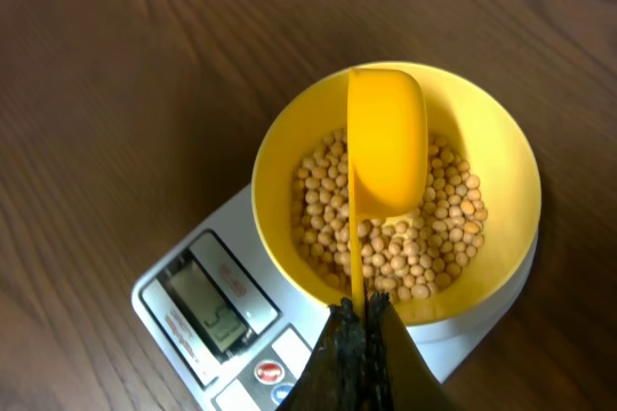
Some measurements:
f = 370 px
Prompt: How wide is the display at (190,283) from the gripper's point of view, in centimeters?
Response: The display at (190,283) is approximately 1.8 centimeters in width.

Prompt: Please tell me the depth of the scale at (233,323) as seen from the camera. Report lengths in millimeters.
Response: The scale at (233,323) lies at roughly 196 millimeters from the camera.

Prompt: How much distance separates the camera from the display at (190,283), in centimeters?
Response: The camera sees the display at (190,283) at a depth of 20.5 centimeters.

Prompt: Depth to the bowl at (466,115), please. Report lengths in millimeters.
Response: The estimated depth of the bowl at (466,115) from the camera is 176 millimeters.

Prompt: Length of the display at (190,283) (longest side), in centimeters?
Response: The real-world length of the display at (190,283) comes to approximately 5.1 centimeters.

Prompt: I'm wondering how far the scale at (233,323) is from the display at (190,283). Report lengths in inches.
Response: Taking depth into account, the display at (190,283) and the scale at (233,323) are 1.4 inches apart.

